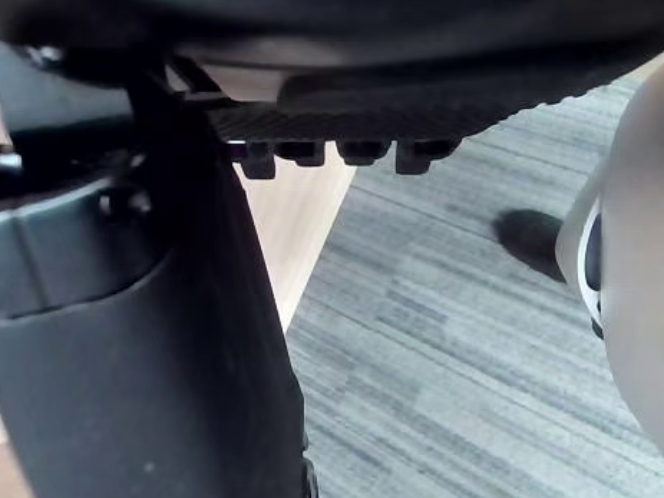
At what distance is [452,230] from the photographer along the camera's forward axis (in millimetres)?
636

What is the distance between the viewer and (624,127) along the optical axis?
0.20 m

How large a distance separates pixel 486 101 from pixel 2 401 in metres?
0.08

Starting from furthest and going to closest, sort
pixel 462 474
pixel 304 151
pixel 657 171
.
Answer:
pixel 462 474 > pixel 657 171 > pixel 304 151

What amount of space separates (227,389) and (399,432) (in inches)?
24.25

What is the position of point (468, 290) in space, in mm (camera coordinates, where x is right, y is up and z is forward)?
(187, -60, 620)

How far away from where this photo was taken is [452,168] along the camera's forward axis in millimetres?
647

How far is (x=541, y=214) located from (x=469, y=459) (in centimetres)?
34.0

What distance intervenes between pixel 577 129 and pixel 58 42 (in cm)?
67.0

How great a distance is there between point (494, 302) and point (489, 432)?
0.17 meters

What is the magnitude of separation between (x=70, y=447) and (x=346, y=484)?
0.66 metres

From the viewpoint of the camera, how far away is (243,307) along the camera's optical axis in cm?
7.1

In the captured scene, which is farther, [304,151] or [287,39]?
[304,151]

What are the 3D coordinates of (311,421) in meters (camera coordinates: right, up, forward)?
(-0.032, -0.265, 0.661)

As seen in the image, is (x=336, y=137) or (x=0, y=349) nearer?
(x=0, y=349)

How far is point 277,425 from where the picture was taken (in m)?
0.08

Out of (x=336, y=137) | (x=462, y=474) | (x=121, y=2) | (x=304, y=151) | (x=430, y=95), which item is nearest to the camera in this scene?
(x=121, y=2)

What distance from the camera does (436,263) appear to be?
63.8 centimetres

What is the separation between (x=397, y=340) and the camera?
2.098ft

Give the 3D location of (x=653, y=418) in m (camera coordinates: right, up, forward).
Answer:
(0.130, -0.069, 0.186)

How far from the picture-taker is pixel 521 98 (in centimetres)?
7.0

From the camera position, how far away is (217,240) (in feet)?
0.21

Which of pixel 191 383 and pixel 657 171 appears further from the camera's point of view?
pixel 657 171
